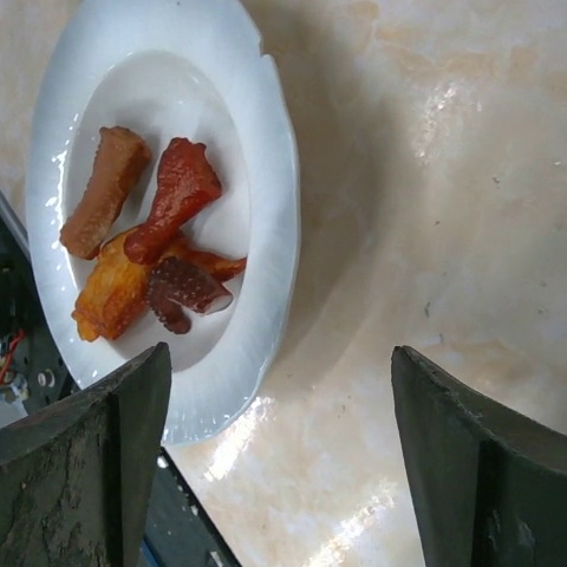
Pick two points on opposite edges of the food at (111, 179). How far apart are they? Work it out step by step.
Real size ~ 7.0 cm
Opposite edges: (81, 257), (131, 131)
Size in pixels = sqrt((131 - 81)**2 + (257 - 131)**2) = 136 px
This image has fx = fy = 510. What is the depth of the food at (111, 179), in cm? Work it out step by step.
Depth = focal length * real size / size in pixels = 510 * 7.0 / 136 = 26.2 cm
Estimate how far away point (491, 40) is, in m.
0.162
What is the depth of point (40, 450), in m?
0.075
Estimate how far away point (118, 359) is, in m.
0.261
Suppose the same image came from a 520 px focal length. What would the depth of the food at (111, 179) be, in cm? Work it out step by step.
Depth = focal length * real size / size in pixels = 520 * 7.0 / 136 = 26.8 cm
